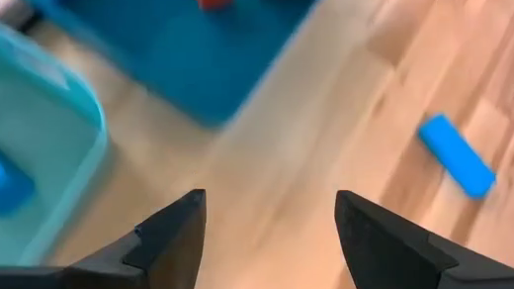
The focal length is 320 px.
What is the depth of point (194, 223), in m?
0.088
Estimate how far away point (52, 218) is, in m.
0.222
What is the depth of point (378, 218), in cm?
8.3
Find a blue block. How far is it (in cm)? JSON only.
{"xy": [470, 171], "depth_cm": 27.8}
